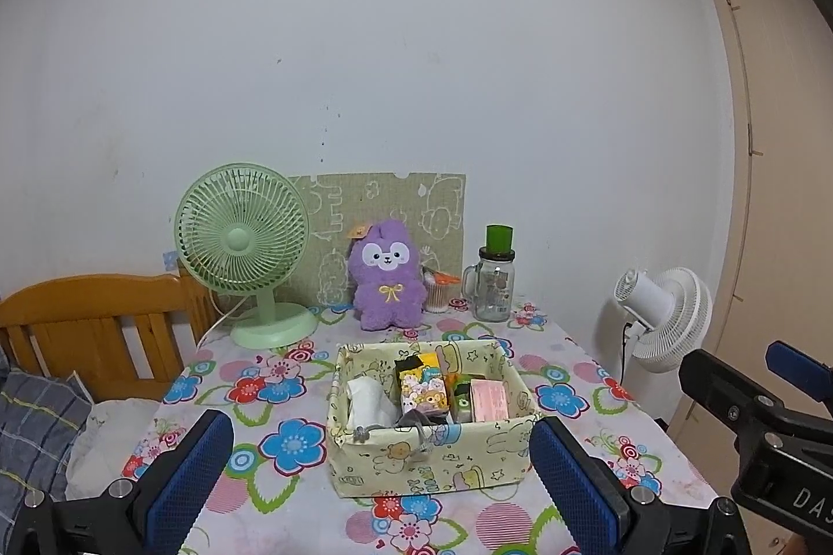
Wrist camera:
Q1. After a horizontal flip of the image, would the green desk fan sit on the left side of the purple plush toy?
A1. no

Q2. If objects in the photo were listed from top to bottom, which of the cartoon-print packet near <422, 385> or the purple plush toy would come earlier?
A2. the purple plush toy

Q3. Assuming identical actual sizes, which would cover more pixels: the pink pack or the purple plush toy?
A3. the pink pack

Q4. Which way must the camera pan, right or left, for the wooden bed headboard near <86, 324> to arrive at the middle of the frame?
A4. left

